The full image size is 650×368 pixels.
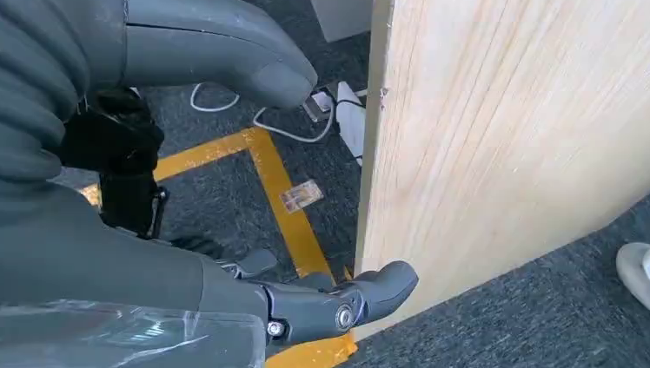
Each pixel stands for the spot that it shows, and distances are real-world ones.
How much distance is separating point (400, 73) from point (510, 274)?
27.51 inches

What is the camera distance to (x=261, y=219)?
0.782 metres

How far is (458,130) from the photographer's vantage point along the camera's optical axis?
0.254 metres

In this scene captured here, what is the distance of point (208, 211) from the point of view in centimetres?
78.7

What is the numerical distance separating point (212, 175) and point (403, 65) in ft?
2.314

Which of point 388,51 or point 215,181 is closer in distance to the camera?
point 388,51

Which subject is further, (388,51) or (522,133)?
(522,133)

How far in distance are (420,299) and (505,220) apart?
221 mm

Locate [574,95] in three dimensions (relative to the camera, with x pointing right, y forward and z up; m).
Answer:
(0.193, 0.291, 0.068)

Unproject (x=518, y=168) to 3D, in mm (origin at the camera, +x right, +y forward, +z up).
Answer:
(182, 356, 15)

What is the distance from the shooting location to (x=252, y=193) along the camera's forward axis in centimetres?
80.8

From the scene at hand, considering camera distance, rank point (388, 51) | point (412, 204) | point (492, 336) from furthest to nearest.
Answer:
point (492, 336)
point (412, 204)
point (388, 51)

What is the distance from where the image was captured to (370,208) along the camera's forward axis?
0.940ft

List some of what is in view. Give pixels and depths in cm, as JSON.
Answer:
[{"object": "table", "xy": [505, 122], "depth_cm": 27.5}]

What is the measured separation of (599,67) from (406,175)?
0.163 m

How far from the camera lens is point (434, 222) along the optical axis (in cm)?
37.2

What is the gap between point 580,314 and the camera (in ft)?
2.369

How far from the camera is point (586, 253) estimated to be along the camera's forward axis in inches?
30.76
